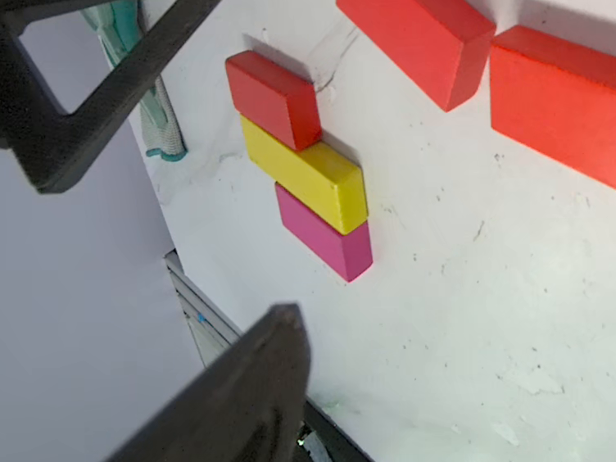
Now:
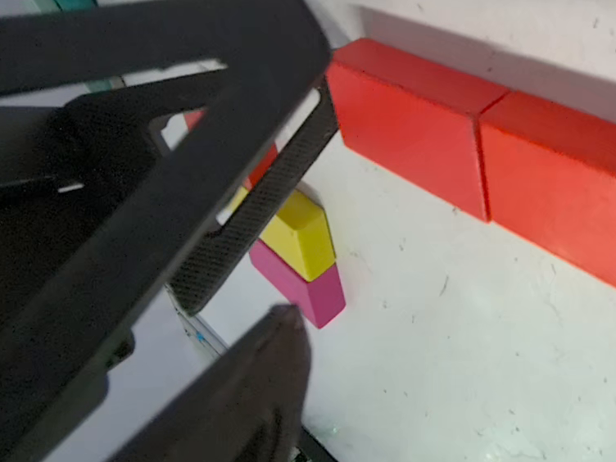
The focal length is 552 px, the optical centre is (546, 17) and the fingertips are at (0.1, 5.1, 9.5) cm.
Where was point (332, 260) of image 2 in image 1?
[365, 217]
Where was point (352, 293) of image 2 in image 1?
[381, 249]
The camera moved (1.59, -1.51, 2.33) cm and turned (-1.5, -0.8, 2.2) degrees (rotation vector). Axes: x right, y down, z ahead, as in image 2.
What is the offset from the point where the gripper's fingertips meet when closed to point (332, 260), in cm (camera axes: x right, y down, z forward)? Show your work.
Match in image 1: (365, 217)
Lens distortion: small
Corrected for the turn = (365, 217) rotated by (1.5, 0.8, -2.2) degrees = (383, 207)
Shift in y = 207 - 260 = -53 px
Pixels from centre = 207 - 17 = 190 px
Depth = (focal length · move down - pixels from centre · move ahead) / shift = (552 · (-1.51) - 190 · 2.33) / (-53) = (-833.52 - 442.7) / (-53) = -1276.22 / (-53) = 24.1 cm
Right of the camera ≈ -9.4 cm
Down from the camera ≈ 9.9 cm
From the fingertips = (right, down, depth) - fingertips = (-9.4, 9.9, 24.1) - (0.1, 5.1, 9.5) = (-9.5, 4.8, 14.6) cm
If I closed now, would that point be between the fingertips? no
